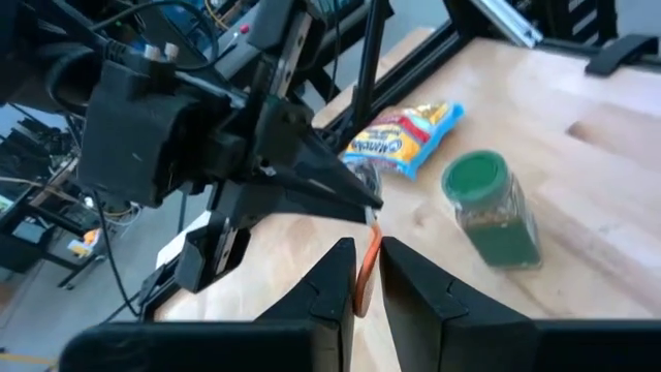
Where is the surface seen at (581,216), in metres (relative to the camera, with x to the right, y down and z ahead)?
(0.205, 0.022, 0.272)

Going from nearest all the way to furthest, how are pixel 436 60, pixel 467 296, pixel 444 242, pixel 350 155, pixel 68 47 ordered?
pixel 467 296 < pixel 68 47 < pixel 444 242 < pixel 350 155 < pixel 436 60

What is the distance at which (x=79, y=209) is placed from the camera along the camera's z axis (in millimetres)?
3986

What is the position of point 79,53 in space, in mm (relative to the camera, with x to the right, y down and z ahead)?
(-123, -66, 160)

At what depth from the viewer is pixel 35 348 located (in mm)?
3194

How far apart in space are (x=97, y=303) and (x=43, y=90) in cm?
361.4

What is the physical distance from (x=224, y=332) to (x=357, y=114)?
51.6cm

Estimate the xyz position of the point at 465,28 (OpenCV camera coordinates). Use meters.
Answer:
(0.204, -0.249, 0.514)

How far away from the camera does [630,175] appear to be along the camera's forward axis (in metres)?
0.27

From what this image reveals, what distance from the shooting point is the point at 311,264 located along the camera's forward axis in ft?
1.42

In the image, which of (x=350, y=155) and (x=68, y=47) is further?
(x=350, y=155)

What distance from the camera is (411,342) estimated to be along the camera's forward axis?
7.6 centimetres

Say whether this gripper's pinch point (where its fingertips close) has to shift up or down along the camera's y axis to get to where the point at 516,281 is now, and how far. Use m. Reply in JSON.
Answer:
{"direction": "down", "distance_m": 0.056}

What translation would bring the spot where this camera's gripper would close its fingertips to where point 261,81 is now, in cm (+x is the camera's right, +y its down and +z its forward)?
(-4.9, -7.7, 7.0)

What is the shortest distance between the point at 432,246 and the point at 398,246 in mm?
262

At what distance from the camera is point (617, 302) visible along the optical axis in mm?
226

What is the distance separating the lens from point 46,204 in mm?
3783

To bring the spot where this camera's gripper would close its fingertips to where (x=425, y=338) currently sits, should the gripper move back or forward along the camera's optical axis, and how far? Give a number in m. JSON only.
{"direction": "back", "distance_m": 0.042}

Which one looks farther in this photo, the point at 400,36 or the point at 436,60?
the point at 400,36

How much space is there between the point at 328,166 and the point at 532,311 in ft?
0.65

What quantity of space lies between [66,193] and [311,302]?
4.88m

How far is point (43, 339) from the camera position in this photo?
3.20 m

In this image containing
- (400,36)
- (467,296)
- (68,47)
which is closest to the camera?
(467,296)

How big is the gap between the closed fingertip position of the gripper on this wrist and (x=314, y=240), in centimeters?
35.2

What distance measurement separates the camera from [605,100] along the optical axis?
323 mm

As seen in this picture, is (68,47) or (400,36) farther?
(400,36)

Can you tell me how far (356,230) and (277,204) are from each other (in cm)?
23.8
